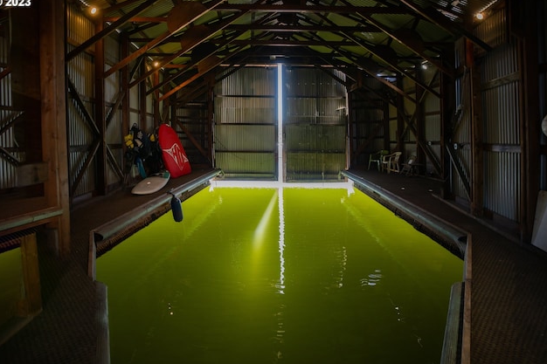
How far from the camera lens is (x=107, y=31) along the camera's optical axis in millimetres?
6867

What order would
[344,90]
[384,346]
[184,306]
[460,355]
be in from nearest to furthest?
1. [460,355]
2. [384,346]
3. [184,306]
4. [344,90]

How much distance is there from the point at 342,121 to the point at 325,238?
8.72m

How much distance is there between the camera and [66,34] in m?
6.95

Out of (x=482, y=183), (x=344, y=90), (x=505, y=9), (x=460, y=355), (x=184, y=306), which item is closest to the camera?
(x=460, y=355)

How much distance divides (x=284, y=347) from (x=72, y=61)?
6.34 metres

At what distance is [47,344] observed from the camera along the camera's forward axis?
9.11 feet

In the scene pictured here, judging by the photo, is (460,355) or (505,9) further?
(505,9)

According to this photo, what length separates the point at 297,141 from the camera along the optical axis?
14.9 m

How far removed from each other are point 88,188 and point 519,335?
7.26m

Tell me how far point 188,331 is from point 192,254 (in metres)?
2.47

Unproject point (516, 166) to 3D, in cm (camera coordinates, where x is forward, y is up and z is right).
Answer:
(551, 19, 301)

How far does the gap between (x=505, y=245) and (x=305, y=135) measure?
34.1 feet

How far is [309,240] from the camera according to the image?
665 cm

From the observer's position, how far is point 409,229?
7531 mm

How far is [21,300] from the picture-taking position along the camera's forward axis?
3428mm

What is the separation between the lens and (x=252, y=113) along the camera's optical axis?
48.6 ft

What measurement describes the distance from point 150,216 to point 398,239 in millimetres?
4119

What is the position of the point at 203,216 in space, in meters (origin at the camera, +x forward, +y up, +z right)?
(8.96, -0.69, -1.42)

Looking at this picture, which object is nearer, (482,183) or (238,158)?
(482,183)

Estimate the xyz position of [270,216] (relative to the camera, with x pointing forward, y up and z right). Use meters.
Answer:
(8.68, -0.68, -0.06)

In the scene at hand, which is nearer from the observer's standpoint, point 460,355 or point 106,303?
point 460,355

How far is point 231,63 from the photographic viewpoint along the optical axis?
44.5 feet
